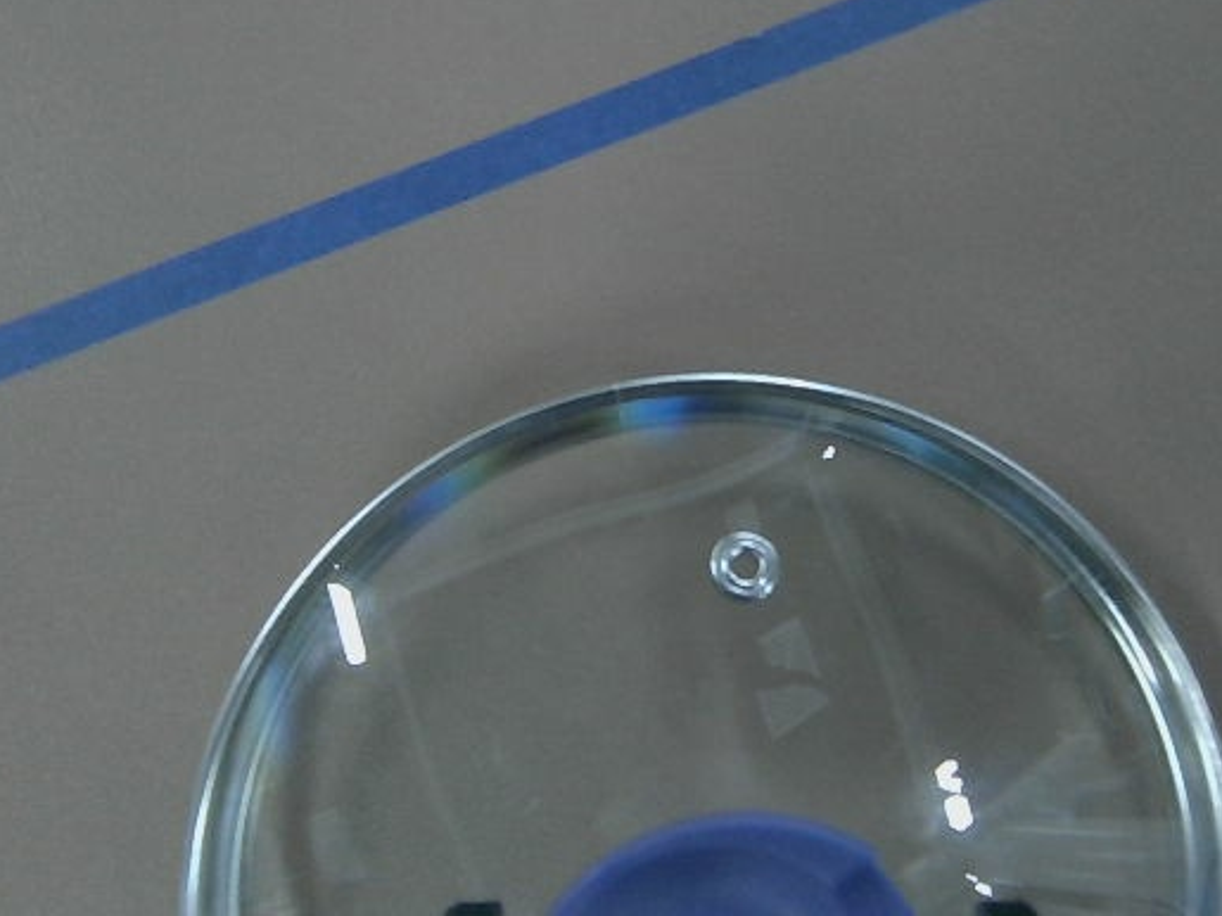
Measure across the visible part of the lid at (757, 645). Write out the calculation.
True size: about 16.6 cm
Edges: (255, 645), (1178, 645)
Size in the image = 1178 - 255 = 923 px
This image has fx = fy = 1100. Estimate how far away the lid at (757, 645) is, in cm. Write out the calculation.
Distance = focal length * true size / size in the image = 1100 * 16.6 / 923 = 19.8 cm
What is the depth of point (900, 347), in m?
0.207
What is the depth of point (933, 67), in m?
0.211
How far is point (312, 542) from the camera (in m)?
0.205
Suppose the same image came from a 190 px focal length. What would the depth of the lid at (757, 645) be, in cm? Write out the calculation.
Distance = focal length * true size / size in the image = 190 * 16.6 / 923 = 3.4 cm
